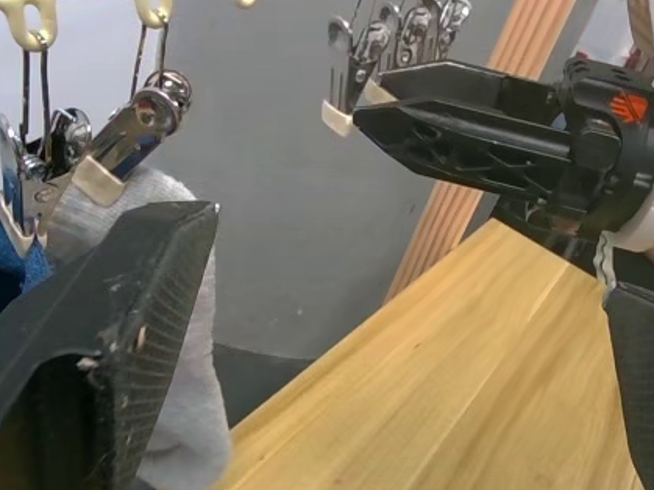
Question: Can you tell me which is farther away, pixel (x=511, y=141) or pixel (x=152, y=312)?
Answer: Pixel (x=511, y=141).

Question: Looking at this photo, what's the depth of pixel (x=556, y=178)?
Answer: 19.5 cm.

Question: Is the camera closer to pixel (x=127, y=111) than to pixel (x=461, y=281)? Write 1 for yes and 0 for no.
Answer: 1

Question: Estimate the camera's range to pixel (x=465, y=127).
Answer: 19.3 cm.

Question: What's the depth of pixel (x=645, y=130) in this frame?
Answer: 18.9 cm.

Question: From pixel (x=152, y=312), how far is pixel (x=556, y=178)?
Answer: 15.9 cm.

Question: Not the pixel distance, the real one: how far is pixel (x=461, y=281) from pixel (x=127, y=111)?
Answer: 48.2 cm.

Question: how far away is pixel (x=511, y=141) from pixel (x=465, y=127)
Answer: 1.5 cm.

